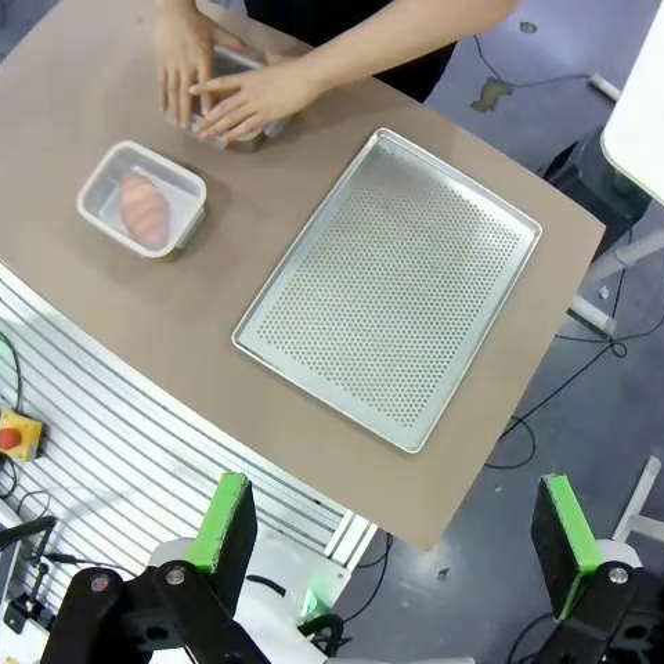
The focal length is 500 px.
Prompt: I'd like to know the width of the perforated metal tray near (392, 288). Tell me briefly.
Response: Best guess: 31 cm.

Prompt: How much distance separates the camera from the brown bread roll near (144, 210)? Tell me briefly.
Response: Its depth is about 68 cm.

